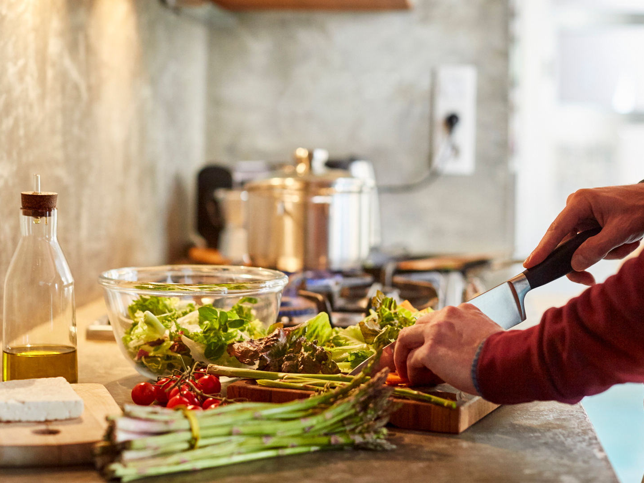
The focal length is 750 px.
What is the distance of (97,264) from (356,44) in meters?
1.35

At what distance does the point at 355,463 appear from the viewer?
30.0 inches

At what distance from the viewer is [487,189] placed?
2.71 metres

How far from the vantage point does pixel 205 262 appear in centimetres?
235

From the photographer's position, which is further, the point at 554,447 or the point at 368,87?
the point at 368,87

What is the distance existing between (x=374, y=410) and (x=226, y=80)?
2160 millimetres

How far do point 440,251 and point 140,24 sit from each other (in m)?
1.29

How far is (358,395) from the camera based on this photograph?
2.58 ft

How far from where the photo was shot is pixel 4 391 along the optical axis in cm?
81

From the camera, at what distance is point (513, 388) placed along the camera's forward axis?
766mm

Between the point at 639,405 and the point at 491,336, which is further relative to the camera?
the point at 639,405

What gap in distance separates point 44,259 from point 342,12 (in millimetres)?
1930

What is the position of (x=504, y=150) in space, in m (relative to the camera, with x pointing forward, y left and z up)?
(2.67, -0.65, 0.32)

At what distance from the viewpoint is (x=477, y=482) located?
72cm

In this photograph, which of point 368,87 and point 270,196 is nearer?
point 270,196

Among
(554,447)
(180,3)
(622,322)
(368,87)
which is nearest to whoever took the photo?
(622,322)

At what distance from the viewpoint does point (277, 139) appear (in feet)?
9.11

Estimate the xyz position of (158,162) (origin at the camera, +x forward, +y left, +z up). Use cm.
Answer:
(228, 50, 24)

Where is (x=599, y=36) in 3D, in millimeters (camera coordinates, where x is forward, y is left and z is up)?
(3185, -1168, 865)

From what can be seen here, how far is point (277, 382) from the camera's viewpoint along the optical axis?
93cm

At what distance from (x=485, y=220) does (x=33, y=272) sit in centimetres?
196

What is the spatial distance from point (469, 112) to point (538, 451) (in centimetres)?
201

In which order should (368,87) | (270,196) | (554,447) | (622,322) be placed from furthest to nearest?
1. (368,87)
2. (270,196)
3. (554,447)
4. (622,322)
